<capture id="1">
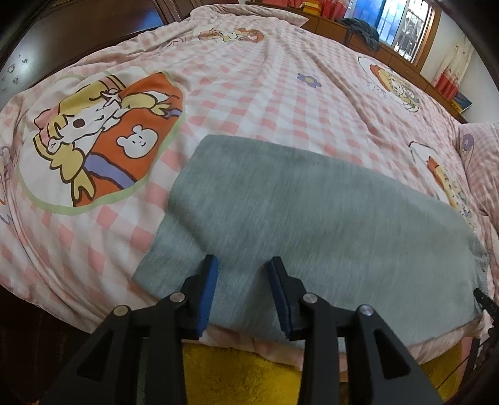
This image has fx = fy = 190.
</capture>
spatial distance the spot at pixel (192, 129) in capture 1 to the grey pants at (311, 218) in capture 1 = 5.2 in.
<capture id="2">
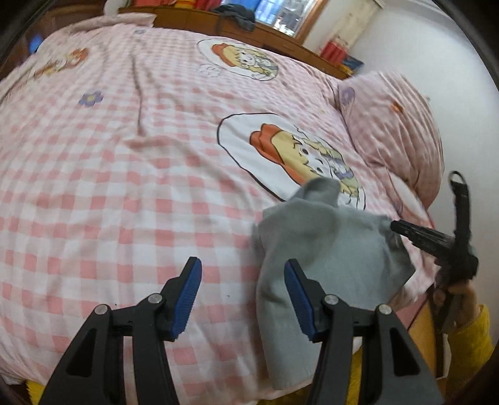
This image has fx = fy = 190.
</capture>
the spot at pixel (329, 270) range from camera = 7.5 in.
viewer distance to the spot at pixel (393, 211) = 16.1 in.
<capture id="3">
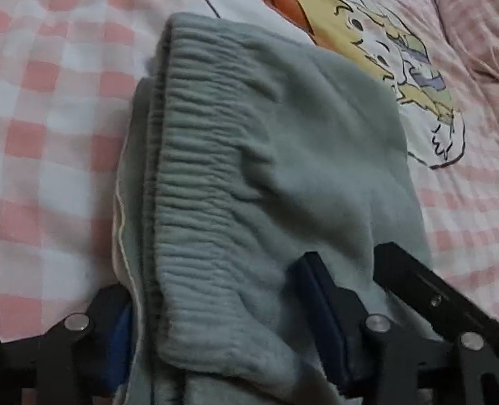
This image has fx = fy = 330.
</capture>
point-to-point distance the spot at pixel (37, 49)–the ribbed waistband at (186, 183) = 4.2 in.
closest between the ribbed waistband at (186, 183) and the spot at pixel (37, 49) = The ribbed waistband at (186, 183).
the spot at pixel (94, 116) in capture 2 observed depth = 8.2 in.
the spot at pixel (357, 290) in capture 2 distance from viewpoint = 7.6 in.
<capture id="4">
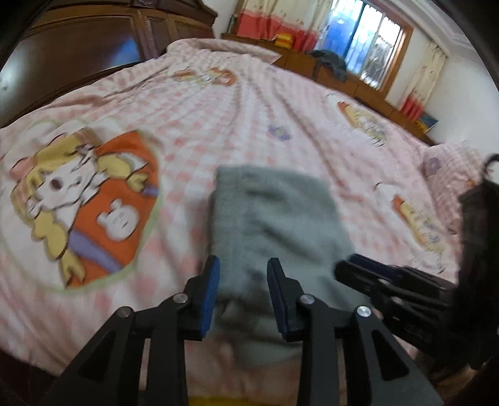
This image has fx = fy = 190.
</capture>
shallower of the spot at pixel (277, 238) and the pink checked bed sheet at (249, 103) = The spot at pixel (277, 238).
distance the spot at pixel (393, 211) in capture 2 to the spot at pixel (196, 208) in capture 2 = 20.6 in.
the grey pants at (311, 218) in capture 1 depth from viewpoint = 5.0 in.
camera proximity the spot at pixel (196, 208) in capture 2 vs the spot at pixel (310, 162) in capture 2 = The spot at pixel (196, 208) in capture 2.
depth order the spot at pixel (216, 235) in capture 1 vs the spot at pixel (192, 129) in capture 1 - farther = The spot at pixel (192, 129) in capture 1.
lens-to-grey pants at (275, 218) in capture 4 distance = 6.4 in.
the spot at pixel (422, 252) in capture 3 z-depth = 6.3 in.
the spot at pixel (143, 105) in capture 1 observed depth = 7.2 in.
